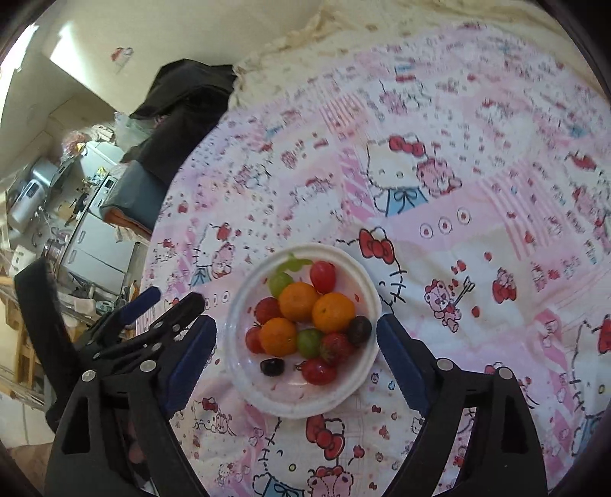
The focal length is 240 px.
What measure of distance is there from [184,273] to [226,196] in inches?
6.77

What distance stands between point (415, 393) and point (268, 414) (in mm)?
221

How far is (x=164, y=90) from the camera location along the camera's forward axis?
2.703 feet

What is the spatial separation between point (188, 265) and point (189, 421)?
270 millimetres

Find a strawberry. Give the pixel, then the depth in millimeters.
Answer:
[336, 347], 197 millimeters

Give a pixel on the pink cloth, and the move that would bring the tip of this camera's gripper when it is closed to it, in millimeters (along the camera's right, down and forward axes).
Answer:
[477, 191], offset (188, -101, 55)

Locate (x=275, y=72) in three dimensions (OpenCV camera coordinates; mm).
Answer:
(-93, -810, 816)

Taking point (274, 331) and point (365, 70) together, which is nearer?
point (274, 331)

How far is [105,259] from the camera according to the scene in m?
1.91

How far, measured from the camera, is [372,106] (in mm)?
333

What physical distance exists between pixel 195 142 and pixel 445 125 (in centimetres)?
86.5

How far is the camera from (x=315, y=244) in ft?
0.89

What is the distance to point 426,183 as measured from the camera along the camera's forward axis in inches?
9.00

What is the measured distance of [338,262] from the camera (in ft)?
0.83

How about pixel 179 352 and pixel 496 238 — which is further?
pixel 496 238

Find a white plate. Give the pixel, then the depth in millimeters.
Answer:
(244, 367), 261 millimeters

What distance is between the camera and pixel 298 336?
0.23 m

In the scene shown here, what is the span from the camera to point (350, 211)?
0.853ft

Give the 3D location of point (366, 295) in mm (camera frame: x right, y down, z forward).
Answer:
(69, 40, 221)

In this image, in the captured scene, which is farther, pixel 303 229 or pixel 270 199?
pixel 270 199
